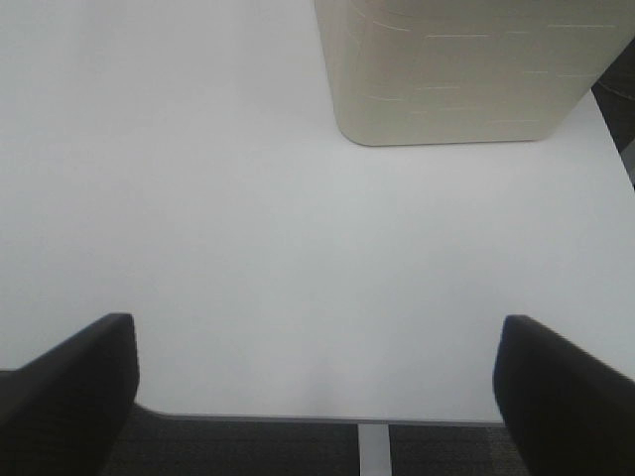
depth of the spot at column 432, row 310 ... 37.3 cm.
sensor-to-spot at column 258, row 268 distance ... 38.1 cm.
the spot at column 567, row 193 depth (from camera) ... 44.5 cm.
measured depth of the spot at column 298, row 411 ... 32.7 cm.
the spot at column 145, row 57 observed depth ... 49.4 cm.
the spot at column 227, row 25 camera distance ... 53.0 cm.
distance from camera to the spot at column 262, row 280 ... 37.5 cm.
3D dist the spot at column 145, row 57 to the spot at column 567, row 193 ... 41.8 cm.
